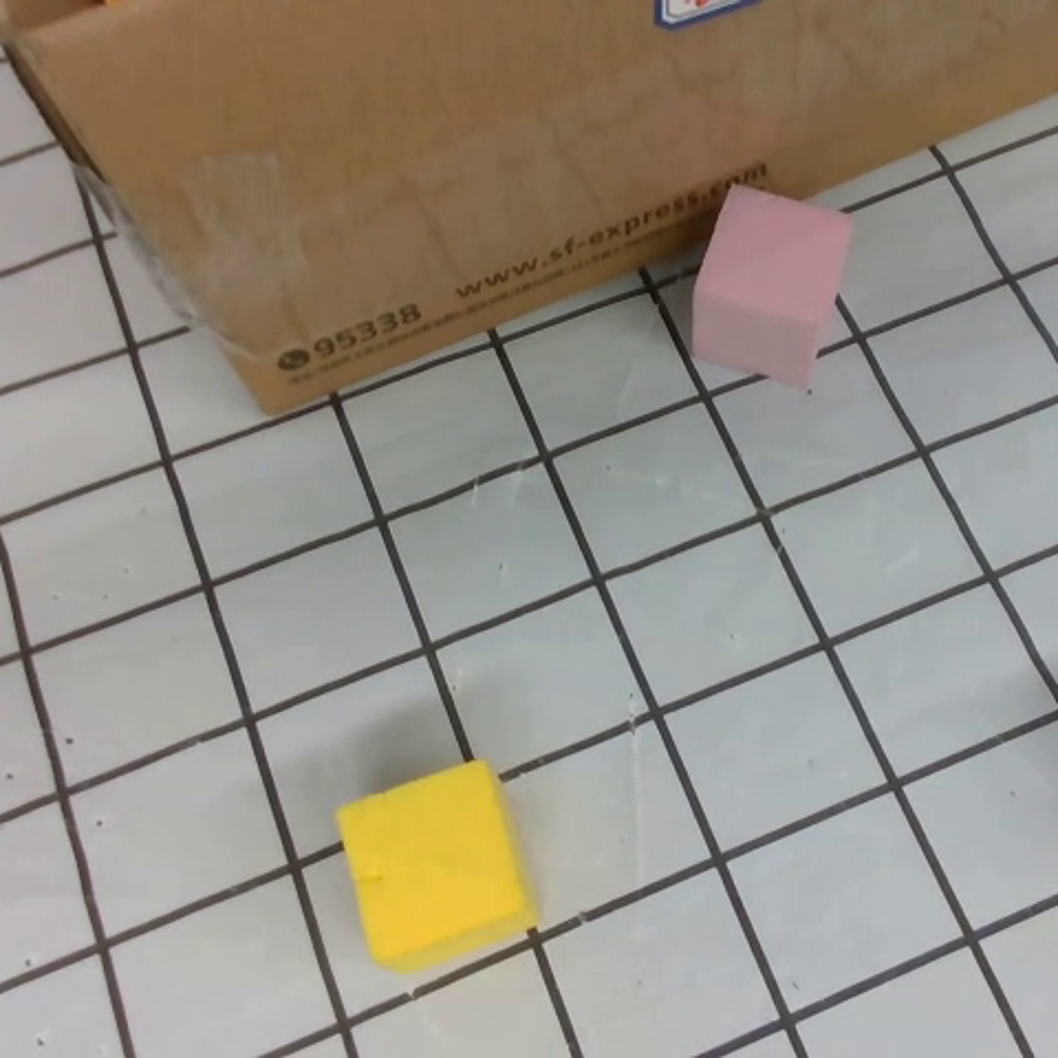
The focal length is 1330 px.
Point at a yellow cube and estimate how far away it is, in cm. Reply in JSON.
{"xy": [430, 843], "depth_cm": 30.3}
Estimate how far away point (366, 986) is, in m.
0.327
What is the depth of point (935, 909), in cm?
33.1
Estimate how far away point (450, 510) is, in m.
0.374
